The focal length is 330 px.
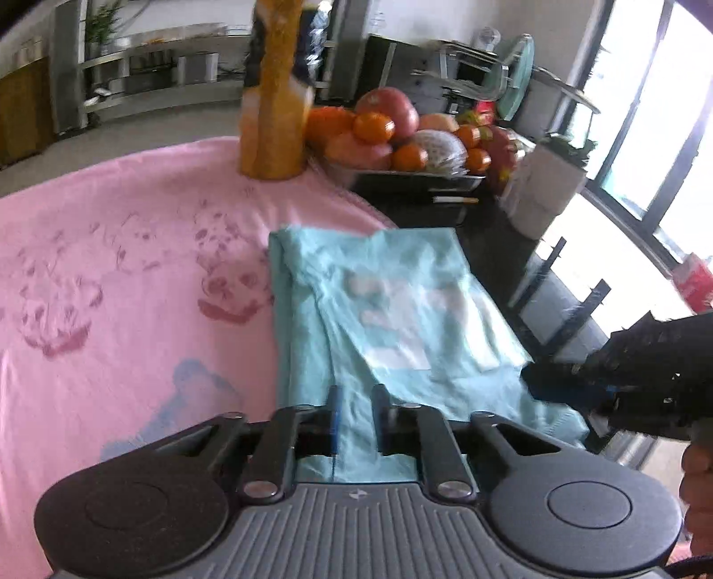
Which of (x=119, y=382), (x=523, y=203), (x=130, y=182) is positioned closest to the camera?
(x=119, y=382)

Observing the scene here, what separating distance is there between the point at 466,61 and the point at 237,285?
2.33 meters

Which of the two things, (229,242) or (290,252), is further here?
(229,242)

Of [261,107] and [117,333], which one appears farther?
[261,107]

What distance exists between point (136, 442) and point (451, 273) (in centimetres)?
29.6

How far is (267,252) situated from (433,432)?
25.9 cm

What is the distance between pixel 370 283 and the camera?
0.27 metres

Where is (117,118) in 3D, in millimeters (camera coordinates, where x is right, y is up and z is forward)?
(-1593, 1290, 1454)

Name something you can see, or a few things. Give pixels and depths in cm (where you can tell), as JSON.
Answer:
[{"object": "red can", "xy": [695, 281]}, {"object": "orange juice bottle", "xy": [276, 98], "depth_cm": 30.8}, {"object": "white cup", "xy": [544, 192], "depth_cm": 38.7}, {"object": "folded light-blue garment", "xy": [392, 321], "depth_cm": 25.1}, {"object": "pink dog-print cloth", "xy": [116, 276], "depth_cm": 24.5}]

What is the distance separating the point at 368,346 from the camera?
0.23 meters

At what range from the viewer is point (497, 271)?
0.36 m

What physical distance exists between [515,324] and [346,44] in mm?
2209

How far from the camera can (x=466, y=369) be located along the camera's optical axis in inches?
9.32

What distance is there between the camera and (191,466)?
0.06 m

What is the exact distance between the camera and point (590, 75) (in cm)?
164.2

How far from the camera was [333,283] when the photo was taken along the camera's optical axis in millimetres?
255

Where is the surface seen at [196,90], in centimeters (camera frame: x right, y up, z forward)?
(-101.0, 138.6, 152.6)

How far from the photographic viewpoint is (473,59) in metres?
1.68
